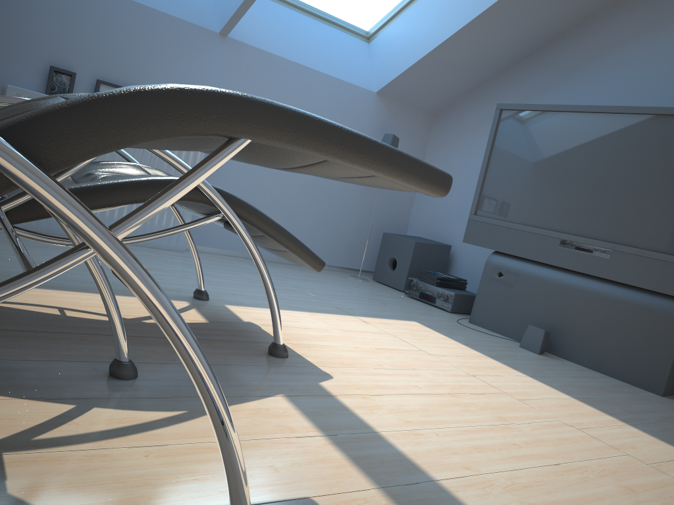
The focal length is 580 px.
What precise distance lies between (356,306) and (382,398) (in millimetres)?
1580

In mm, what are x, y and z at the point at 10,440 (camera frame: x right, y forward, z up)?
(-626, 1120, -361)

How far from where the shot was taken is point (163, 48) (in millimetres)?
3778

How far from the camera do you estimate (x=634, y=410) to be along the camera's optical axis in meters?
2.47

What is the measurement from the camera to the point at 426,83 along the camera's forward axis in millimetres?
4672

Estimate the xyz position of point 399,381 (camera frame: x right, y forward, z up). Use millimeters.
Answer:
(224, 2103, -466)

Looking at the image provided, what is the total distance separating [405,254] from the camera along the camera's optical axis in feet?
14.9

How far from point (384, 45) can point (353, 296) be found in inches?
87.5

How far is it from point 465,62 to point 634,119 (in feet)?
5.18

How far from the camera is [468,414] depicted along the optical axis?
75.3 inches

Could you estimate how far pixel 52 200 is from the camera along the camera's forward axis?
68cm

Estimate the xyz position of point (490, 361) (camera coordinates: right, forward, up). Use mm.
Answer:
(727, 2771, -520)

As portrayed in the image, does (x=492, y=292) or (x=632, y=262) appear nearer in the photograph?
(x=632, y=262)

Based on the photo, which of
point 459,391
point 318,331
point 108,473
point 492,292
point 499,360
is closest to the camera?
point 108,473

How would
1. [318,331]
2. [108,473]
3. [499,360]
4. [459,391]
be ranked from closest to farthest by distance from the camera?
1. [108,473]
2. [459,391]
3. [318,331]
4. [499,360]

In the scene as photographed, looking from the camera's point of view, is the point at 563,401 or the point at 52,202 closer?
the point at 52,202

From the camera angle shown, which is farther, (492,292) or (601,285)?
(492,292)

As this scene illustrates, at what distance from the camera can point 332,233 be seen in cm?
480

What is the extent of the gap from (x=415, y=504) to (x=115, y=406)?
720 millimetres

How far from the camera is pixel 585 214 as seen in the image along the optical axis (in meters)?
3.34

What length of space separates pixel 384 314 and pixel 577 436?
1556 mm

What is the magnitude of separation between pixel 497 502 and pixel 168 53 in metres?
3.42

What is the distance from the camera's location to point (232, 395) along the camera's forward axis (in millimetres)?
1607
